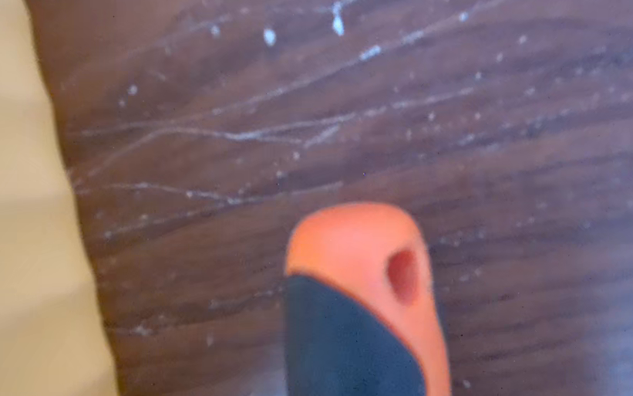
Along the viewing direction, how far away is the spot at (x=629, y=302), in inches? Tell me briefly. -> Estimated at 3.2 in.
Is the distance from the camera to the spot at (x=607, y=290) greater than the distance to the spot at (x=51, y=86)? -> No.
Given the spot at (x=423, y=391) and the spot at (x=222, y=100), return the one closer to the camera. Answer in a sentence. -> The spot at (x=423, y=391) is in front.
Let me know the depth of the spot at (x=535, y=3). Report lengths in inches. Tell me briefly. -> Around 3.3 in.
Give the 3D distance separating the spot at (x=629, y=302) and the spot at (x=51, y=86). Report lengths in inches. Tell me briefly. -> approx 4.4 in
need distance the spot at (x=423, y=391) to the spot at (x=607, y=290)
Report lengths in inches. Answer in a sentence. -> The distance is about 1.5 in.
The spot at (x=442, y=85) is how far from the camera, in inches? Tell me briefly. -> Close to 3.5 in.
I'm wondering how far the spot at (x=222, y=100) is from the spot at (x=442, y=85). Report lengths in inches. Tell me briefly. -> Approximately 1.6 in.
